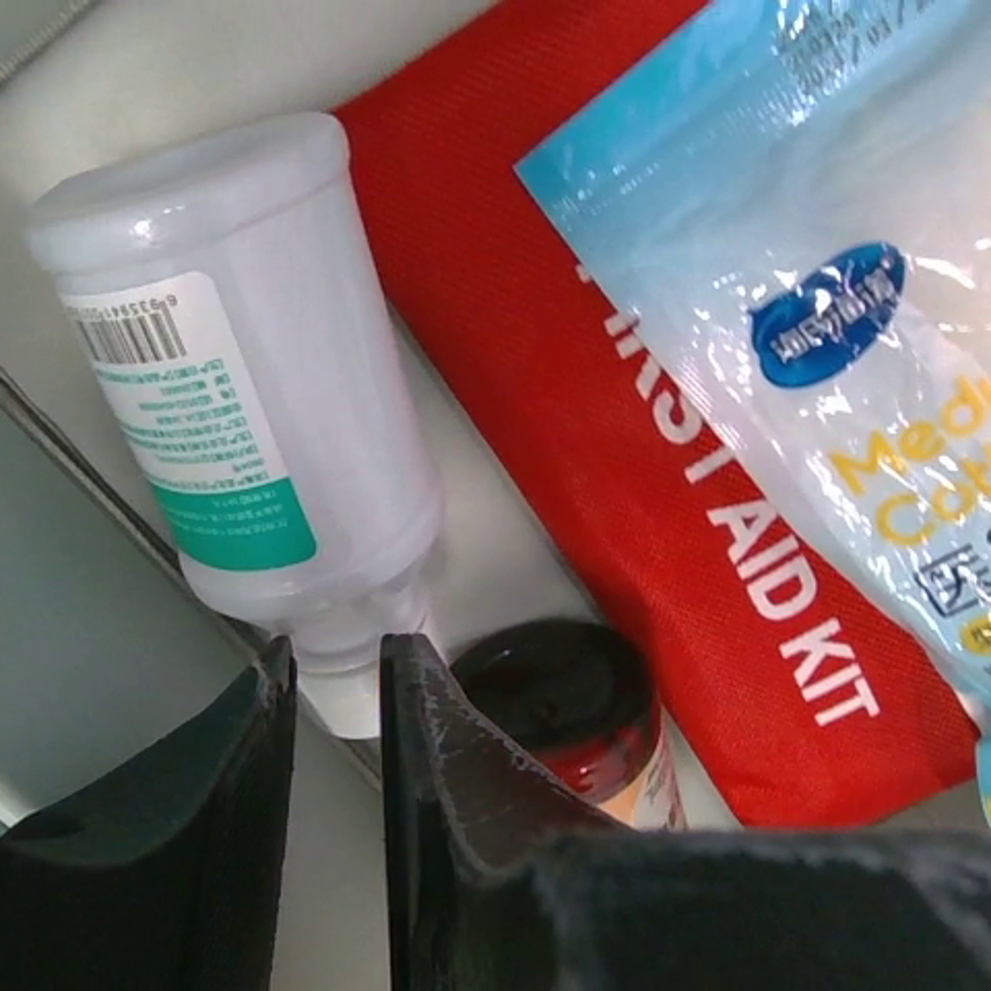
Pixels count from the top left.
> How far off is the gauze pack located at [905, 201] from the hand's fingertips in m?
0.107 m
